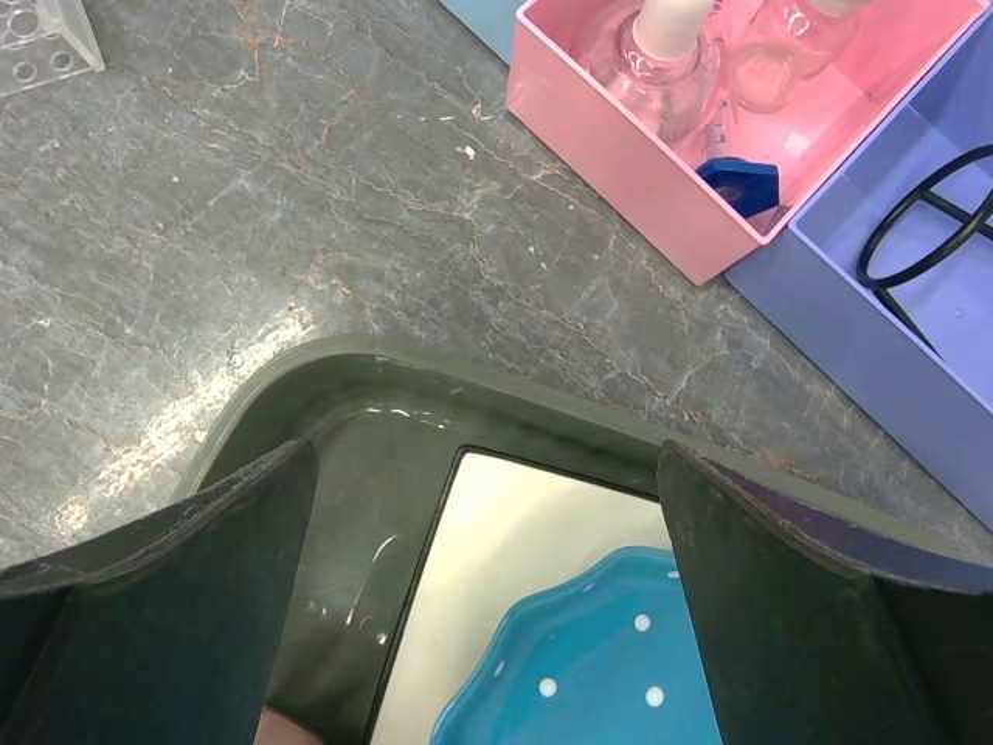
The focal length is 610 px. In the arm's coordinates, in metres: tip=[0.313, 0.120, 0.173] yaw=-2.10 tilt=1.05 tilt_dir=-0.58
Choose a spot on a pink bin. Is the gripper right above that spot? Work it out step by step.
Pink bin: pixel (905, 34)
Going straight down, the gripper lands at: (465, 470)
Error right in the image ~ 0.227 m
Error up in the image ~ 0.221 m
Image right, in the arm's axes = (cos(yaw), sin(yaw)) = (cos(-2.10), sin(-2.10)) = (-0.505, -0.863)
Image up, in the arm's axes = (-sin(yaw), cos(yaw)) = (0.863, -0.505)
Move = error right * image right + error up * image up = 0.227 * (-0.505, -0.863) + 0.221 * (0.863, -0.505) = (0.076, -0.308) m
Goal = tip + move = (0.313, 0.120) + (0.076, -0.308) = (0.389, -0.188) m
Length of the move = sqrt(0.076**2 + (-0.308)**2) = 0.317 m
Lined up (within 0.02 m)? 0.317 >= 0.02, so no
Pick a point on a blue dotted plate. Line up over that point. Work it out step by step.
Blue dotted plate: pixel (591, 660)
Going straight down, the gripper lands at: (465, 470)
Error right in the image ~ 0.052 m
Error up in the image ~ -0.076 m
Image right, in the arm's axes = (cos(yaw), sin(yaw)) = (cos(-2.10), sin(-2.10)) = (-0.505, -0.863)
Image up, in the arm's axes = (-sin(yaw), cos(yaw)) = (0.863, -0.505)
Move = error right * image right + error up * image up = 0.052 * (-0.505, -0.863) + (-0.076) * (0.863, -0.505) = (-0.092, -0.006) m
Goal = tip + move = (0.313, 0.120) + (-0.092, -0.006) = (0.221, 0.114) m
Length of the move = sqrt((-0.092)**2 + (-0.006)**2) = 0.092 m
Already lined up (within 0.02 m)? 0.092 >= 0.02, so no
